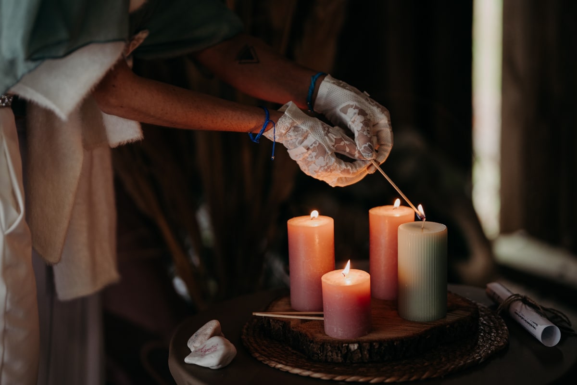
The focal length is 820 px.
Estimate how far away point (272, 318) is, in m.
1.125
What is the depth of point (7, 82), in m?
1.013
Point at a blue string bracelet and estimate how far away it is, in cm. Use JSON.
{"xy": [262, 130], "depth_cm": 117.9}
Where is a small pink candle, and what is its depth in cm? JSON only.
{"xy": [309, 258], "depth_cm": 114.4}
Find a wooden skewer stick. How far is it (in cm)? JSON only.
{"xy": [287, 315], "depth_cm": 112.4}
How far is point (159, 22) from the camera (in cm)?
130.8
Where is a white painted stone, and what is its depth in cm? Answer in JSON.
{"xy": [213, 353], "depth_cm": 105.0}
